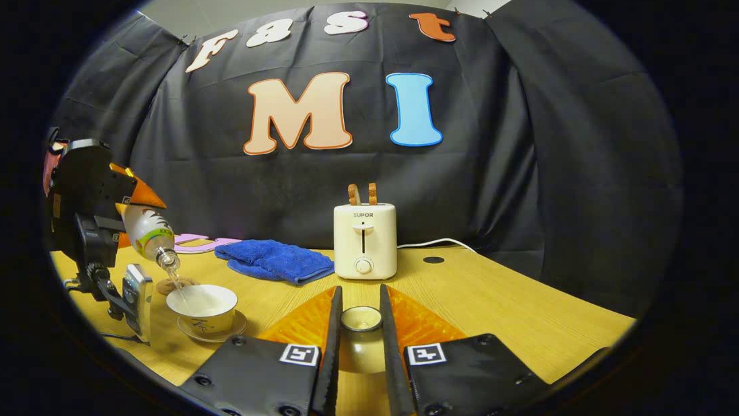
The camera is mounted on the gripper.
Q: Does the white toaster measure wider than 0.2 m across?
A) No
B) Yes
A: A
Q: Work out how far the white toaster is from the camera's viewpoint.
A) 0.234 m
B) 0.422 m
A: B
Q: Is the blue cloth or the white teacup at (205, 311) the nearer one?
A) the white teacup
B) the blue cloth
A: A
